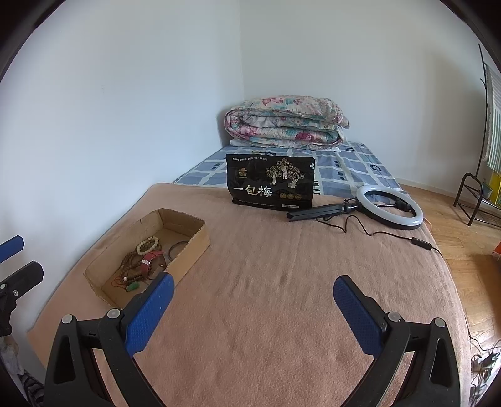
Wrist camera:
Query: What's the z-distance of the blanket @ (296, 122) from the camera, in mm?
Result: Depth: 1003 mm.
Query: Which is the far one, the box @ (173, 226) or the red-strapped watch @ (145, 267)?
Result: The more distant is the box.
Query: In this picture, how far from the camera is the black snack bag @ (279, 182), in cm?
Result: About 48.9 cm from the camera.
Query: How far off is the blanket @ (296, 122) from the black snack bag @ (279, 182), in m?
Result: It comes to 0.718 m.
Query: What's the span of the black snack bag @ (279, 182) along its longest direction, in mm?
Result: 235 mm, roughly.
